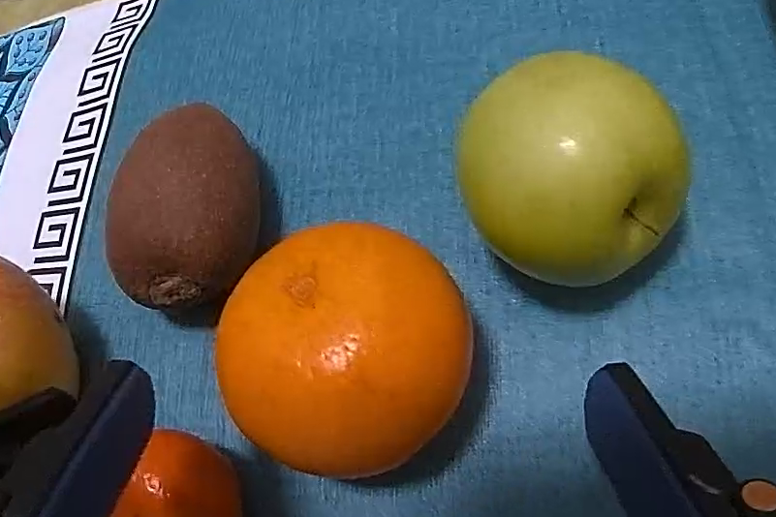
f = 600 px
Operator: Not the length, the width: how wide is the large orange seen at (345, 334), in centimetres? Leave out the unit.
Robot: 5.5
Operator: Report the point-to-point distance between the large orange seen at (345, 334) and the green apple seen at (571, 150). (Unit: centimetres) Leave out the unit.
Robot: 5.8
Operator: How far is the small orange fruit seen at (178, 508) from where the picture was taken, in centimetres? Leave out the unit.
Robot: 12.2
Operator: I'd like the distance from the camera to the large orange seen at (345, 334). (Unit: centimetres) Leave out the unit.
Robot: 11.3
